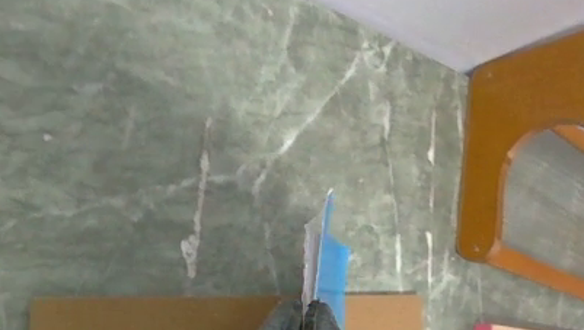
Let me know the depth of the surface at [223, 196].
Answer:
approx. 0.41 m
Find the distance between the surface at [583, 179] and the surface at [418, 314].
Answer:
approx. 0.34 m
the surface at [583, 179] further from lens than the surface at [396, 313]
Answer yes or no.
Answer:
yes
Could you check which is nearer to the camera, the surface at [271, 269] or the surface at [418, 314]?
Answer:
the surface at [271, 269]
distance from camera to the surface at [455, 130]?
Answer:
approx. 0.58 m
Estimate how far from the lens the surface at [442, 67] is.
Answer:
approx. 0.59 m
